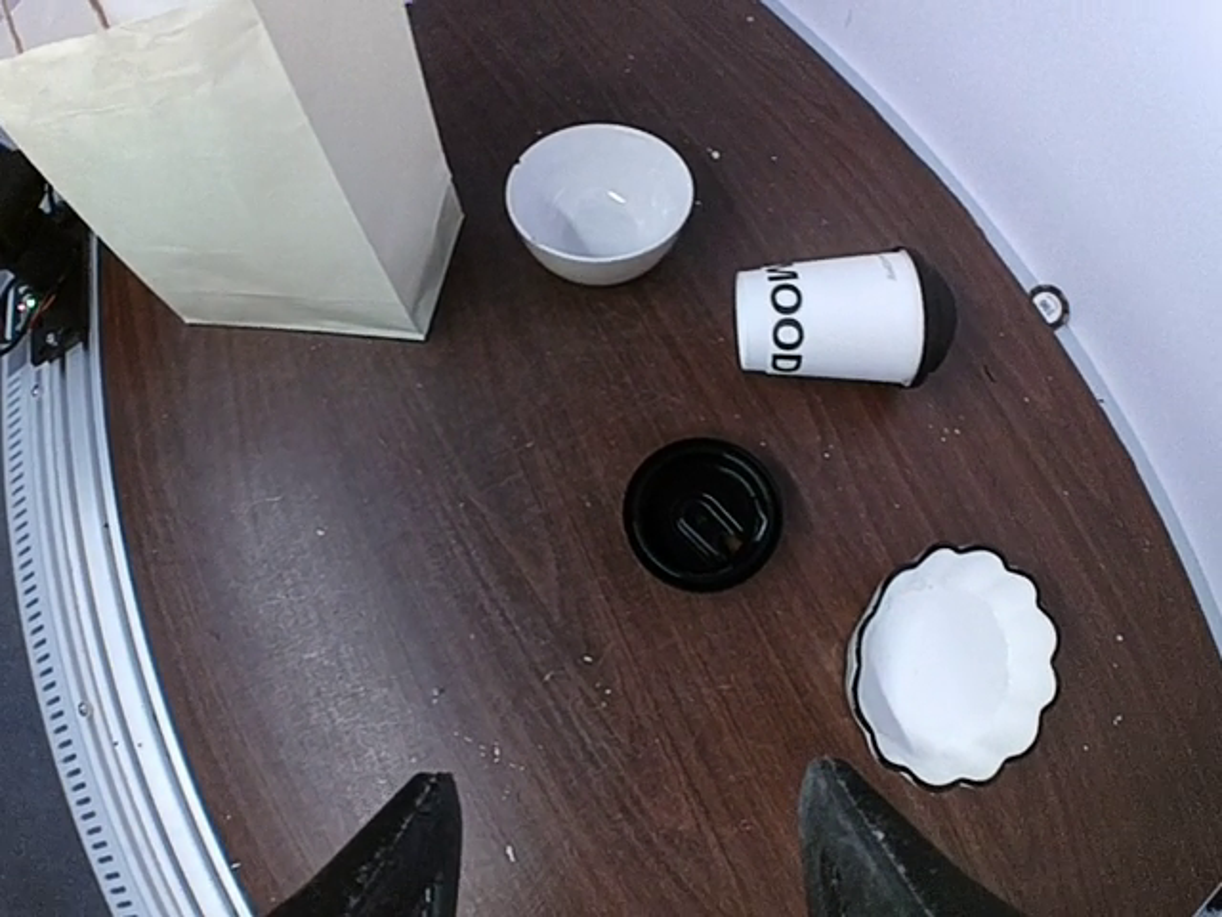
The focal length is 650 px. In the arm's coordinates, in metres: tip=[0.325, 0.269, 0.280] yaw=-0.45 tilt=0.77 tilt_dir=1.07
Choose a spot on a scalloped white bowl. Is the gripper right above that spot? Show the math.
Scalloped white bowl: pixel (951, 679)
Where the gripper would land: (613, 717)
Gap right in the picture ≈ 0.204 m
Gap up in the picture ≈ 0.006 m
Picture right, in the arm's axes = (cos(yaw), sin(yaw)) = (cos(-0.45), sin(-0.45)) = (0.900, -0.435)
Picture up, in the arm's axes = (-sin(yaw), cos(yaw)) = (0.435, 0.900)
Move = gap right · picture right + gap up · picture up = 0.204 · (0.900, -0.435) + 0.006 · (0.435, 0.900) = (0.186, -0.083) m
Goal = tip + move = (0.325, 0.269) + (0.186, -0.083) = (0.511, 0.186) m
Length of the move = √(0.186² + (-0.083)²) = 0.204 m
Lined up (within 0.02 m)? 0.204 ≥ 0.02, so no
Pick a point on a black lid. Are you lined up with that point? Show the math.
Black lid: pixel (701, 505)
Where the gripper would land: (613, 717)
Gap right in the picture ≈ 0.053 m
Gap up in the picture ≈ 0.120 m
Picture right, in the arm's axes = (cos(yaw), sin(yaw)) = (cos(-0.45), sin(-0.45)) = (0.900, -0.435)
Picture up, in the arm's axes = (-sin(yaw), cos(yaw)) = (0.435, 0.900)
Move = gap right · picture right + gap up · picture up = 0.053 · (0.900, -0.435) + 0.120 · (0.435, 0.900) = (0.100, 0.085) m
Goal = tip + move = (0.325, 0.269) + (0.100, 0.085) = (0.425, 0.354) m
Length of the move = √(0.100² + 0.085²) = 0.131 m
Lined up (within 0.02 m)? 0.131 ≥ 0.02, so no
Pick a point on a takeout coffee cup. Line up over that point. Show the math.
Takeout coffee cup: pixel (863, 316)
Where the gripper would land: (613, 717)
Gap right in the picture ≈ 0.146 m
Gap up in the picture ≈ 0.212 m
Picture right, in the arm's axes = (cos(yaw), sin(yaw)) = (cos(-0.45), sin(-0.45)) = (0.900, -0.435)
Picture up, in the arm's axes = (-sin(yaw), cos(yaw)) = (0.435, 0.900)
Move = gap right · picture right + gap up · picture up = 0.146 · (0.900, -0.435) + 0.212 · (0.435, 0.900) = (0.224, 0.127) m
Goal = tip + move = (0.325, 0.269) + (0.224, 0.127) = (0.549, 0.396) m
Length of the move = √(0.224² + 0.127²) = 0.257 m
Lined up already (within 0.02 m)? 0.257 ≥ 0.02, so no
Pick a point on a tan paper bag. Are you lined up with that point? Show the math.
Tan paper bag: pixel (249, 144)
Where the gripper would land: (613, 717)
Gap right in the picture ≈ -0.160 m
Gap up in the picture ≈ 0.229 m
Picture right, in the arm's axes = (cos(yaw), sin(yaw)) = (cos(-0.45), sin(-0.45)) = (0.900, -0.435)
Picture up, in the arm's axes = (-sin(yaw), cos(yaw)) = (0.435, 0.900)
Move = gap right · picture right + gap up · picture up = -0.160 · (0.900, -0.435) + 0.229 · (0.435, 0.900) = (-0.044, 0.276) m
Goal = tip + move = (0.325, 0.269) + (-0.044, 0.276) = (0.281, 0.545) m
Length of the move = √((-0.044)² + 0.276²) = 0.279 m
Lined up (within 0.02 m)? 0.279 ≥ 0.02, so no
